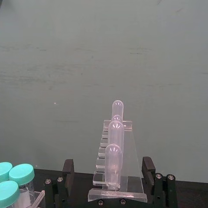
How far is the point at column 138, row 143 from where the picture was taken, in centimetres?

Around 80 cm.

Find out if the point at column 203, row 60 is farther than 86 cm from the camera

no

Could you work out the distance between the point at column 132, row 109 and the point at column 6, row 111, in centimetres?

Looks like 60 cm.

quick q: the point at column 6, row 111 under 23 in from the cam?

no

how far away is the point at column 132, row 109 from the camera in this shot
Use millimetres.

Its depth is about 744 mm.

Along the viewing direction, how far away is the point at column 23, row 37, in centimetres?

69 cm, roughly.

